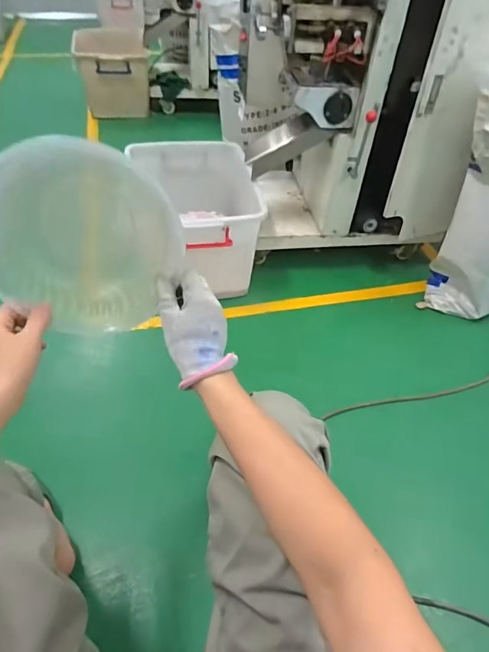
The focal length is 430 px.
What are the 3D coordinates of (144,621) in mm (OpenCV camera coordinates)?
(-190, 564, 776)

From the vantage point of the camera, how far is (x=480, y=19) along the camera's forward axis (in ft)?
3.643

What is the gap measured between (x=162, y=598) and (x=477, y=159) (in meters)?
1.349

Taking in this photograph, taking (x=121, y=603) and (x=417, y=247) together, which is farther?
(x=417, y=247)

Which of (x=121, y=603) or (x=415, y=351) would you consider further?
(x=415, y=351)

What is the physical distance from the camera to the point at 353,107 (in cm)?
126.9

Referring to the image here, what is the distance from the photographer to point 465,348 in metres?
1.433

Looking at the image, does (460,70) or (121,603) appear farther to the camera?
(460,70)

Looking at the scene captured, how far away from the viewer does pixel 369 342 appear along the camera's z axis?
1507mm

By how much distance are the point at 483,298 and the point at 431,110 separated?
580mm

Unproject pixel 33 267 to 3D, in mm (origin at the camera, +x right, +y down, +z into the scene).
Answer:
(-250, -67, 522)

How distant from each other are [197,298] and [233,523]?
25.0cm

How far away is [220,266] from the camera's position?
50.95 inches

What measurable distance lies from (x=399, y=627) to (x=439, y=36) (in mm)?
1310

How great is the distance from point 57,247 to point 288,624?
0.491 m

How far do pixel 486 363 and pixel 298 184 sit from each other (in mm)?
976

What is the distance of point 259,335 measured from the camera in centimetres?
148.6

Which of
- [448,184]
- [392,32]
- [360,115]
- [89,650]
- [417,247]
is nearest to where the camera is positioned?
[89,650]

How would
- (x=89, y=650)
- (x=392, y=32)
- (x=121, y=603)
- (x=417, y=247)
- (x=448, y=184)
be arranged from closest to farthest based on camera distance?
(x=89, y=650), (x=121, y=603), (x=392, y=32), (x=448, y=184), (x=417, y=247)

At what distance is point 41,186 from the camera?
0.498 meters

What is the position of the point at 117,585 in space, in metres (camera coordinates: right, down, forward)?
(-0.250, 0.514, 0.811)

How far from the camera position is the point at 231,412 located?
425mm

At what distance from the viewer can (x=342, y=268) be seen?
1.657m
